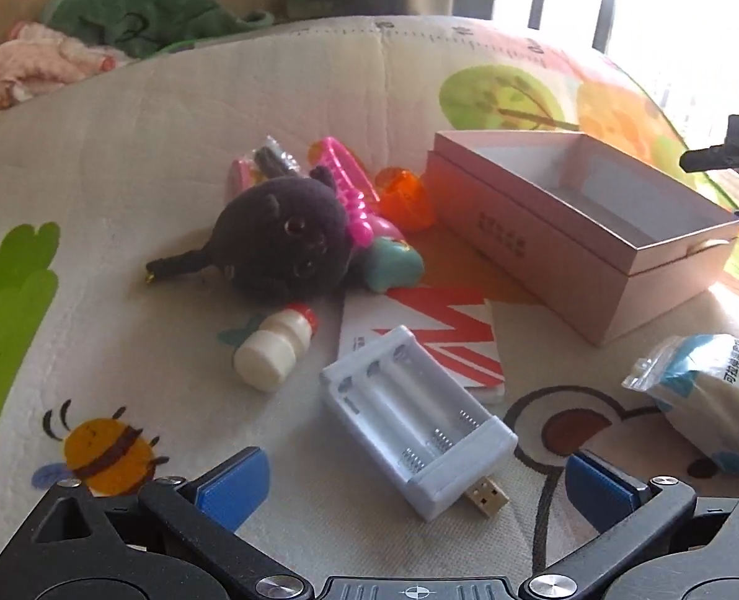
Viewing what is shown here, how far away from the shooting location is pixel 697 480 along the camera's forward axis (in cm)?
17.6

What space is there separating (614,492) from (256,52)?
487 millimetres

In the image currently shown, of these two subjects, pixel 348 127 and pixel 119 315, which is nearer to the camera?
pixel 119 315

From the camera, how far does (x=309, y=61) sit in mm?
431

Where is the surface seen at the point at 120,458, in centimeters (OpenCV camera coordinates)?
(-11.4, 6.8, 17.8)

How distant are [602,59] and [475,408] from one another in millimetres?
638

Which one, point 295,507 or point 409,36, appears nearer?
point 295,507

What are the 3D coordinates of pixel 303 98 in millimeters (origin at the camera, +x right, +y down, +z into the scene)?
(-67, -198, 422)

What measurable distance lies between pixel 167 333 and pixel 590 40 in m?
2.952

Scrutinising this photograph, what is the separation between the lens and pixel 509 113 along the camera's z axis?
48.1cm

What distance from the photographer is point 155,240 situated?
1.078 feet

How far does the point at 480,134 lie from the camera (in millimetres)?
384

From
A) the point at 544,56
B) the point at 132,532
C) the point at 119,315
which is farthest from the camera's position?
the point at 544,56

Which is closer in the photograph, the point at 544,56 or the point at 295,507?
the point at 295,507

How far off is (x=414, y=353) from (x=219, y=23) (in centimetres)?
84.3

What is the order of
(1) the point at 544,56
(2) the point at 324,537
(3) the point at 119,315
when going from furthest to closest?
(1) the point at 544,56 > (3) the point at 119,315 > (2) the point at 324,537

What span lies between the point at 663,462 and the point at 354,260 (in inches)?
7.92

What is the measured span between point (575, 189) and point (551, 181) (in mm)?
34

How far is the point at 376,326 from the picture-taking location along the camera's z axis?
0.827 feet

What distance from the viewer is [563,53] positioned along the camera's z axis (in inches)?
21.21

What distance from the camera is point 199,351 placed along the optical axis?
0.776 feet

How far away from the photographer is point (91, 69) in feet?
2.091

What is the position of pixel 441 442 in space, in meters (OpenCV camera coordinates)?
(0.028, 0.057, 0.178)
